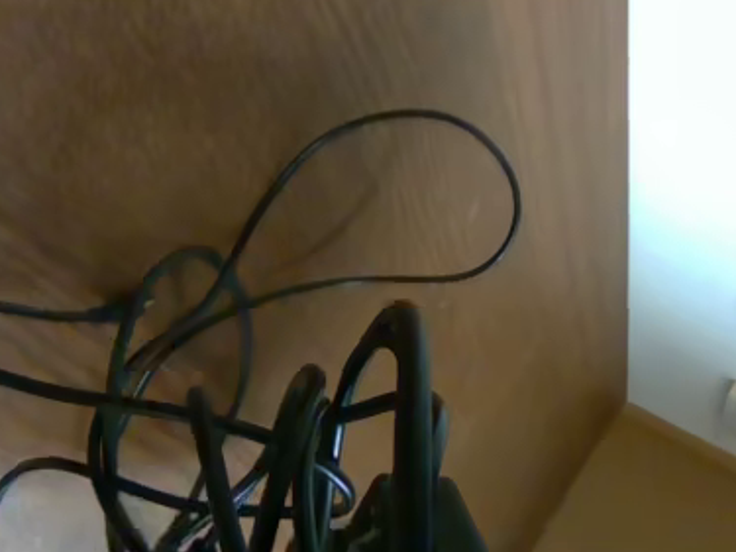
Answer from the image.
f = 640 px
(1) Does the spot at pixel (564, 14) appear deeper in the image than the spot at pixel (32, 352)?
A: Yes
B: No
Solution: A
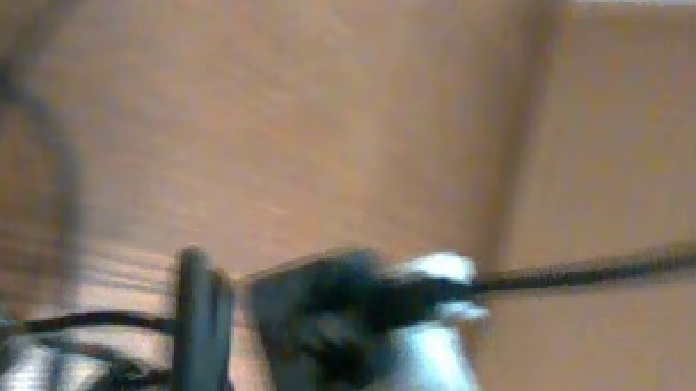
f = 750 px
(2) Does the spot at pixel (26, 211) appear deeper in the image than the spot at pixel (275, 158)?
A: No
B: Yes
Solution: A
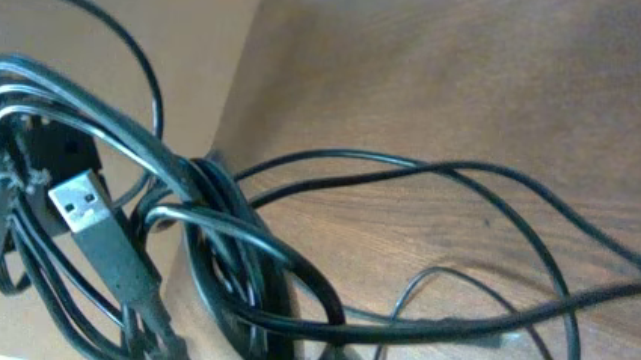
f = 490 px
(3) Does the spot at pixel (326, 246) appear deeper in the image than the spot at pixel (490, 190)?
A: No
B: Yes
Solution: B
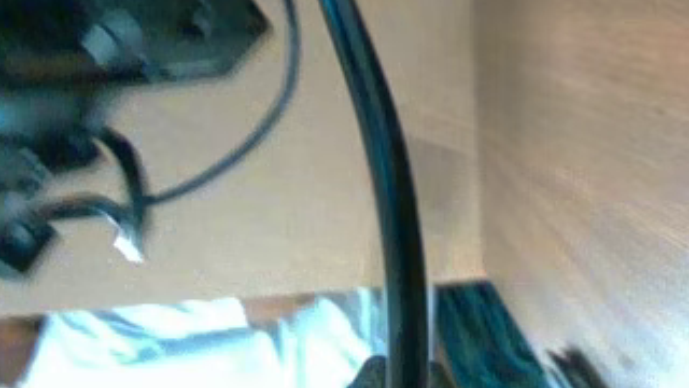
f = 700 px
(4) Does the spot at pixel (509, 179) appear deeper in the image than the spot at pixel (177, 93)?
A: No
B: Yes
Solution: A
